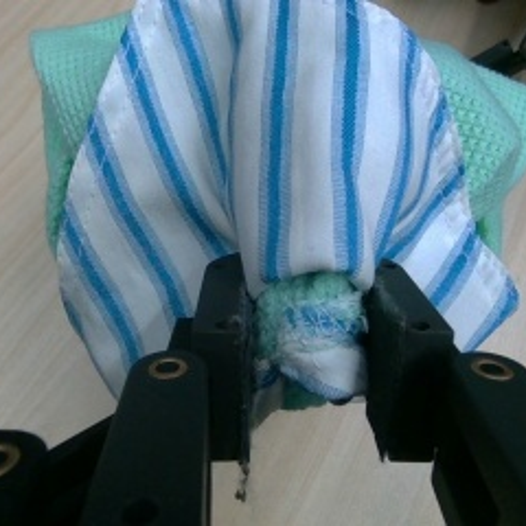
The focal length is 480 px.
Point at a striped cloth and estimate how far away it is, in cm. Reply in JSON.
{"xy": [270, 152], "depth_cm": 8.7}
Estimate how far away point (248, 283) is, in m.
0.09
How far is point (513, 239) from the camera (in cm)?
25.0
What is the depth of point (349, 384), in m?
0.09
